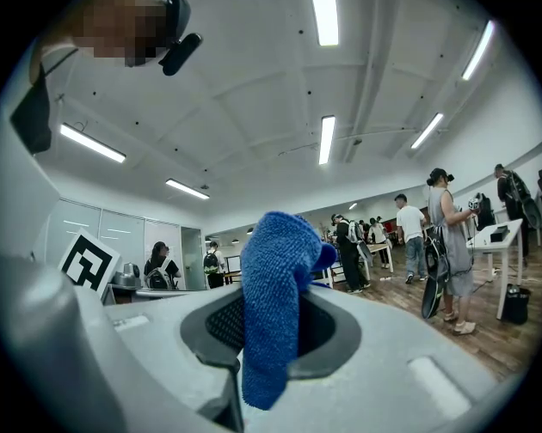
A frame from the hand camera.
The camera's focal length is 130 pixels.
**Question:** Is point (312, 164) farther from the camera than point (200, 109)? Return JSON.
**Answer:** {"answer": true}

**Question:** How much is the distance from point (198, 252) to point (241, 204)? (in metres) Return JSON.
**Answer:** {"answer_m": 2.22}

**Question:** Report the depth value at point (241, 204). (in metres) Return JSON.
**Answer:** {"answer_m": 4.18}

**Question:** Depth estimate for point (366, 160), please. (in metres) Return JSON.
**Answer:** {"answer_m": 3.35}

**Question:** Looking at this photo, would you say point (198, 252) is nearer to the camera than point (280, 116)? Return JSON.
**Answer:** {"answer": false}

